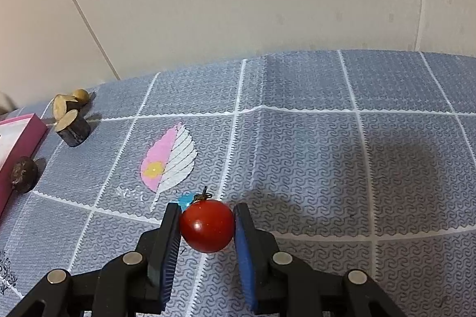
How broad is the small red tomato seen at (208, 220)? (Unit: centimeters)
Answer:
2.5
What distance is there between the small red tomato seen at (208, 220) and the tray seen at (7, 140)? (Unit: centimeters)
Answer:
41.6
